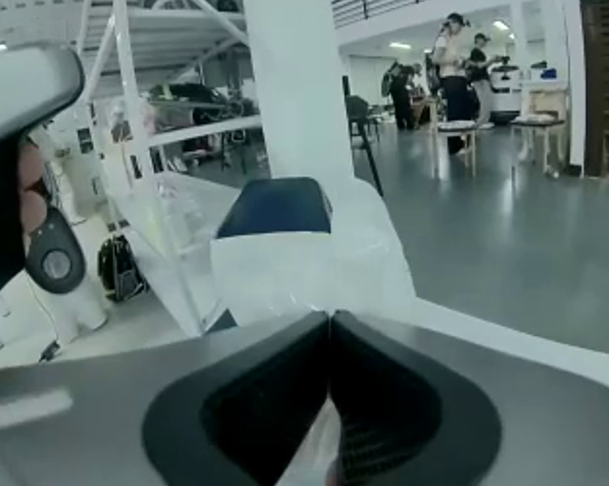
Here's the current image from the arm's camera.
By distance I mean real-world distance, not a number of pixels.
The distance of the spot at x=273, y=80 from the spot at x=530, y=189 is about 180.6 centimeters.
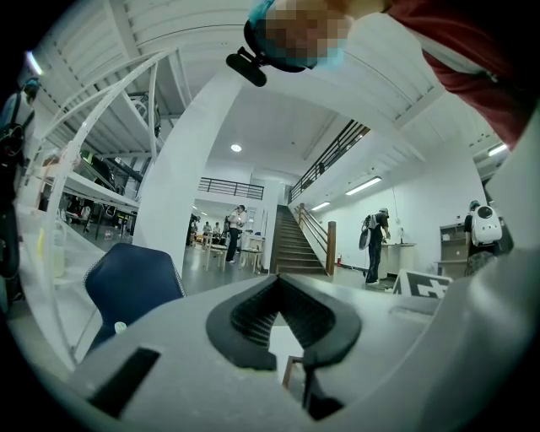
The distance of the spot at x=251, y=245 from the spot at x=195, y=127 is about 219.0 centimeters.
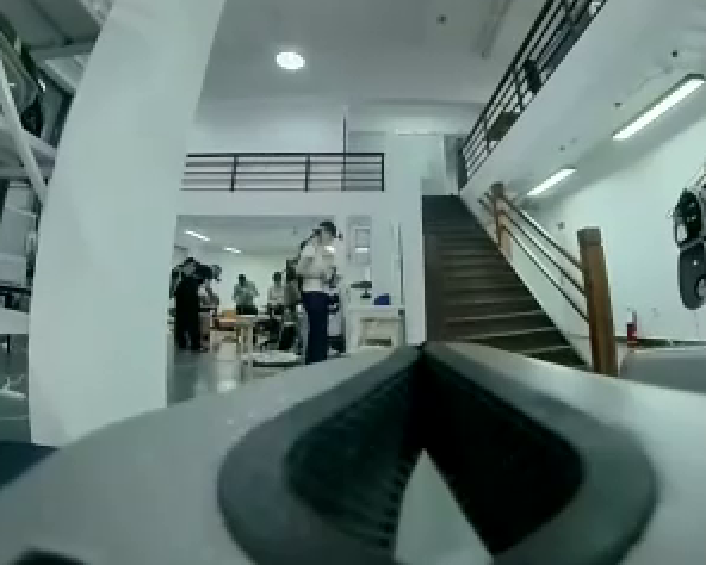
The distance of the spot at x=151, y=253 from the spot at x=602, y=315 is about 283.2 centimeters.
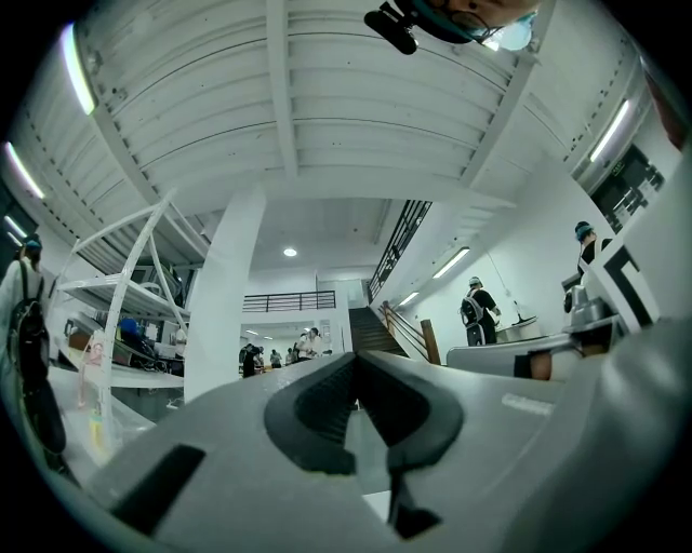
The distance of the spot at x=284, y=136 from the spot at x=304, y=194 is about 56.5 centimeters.
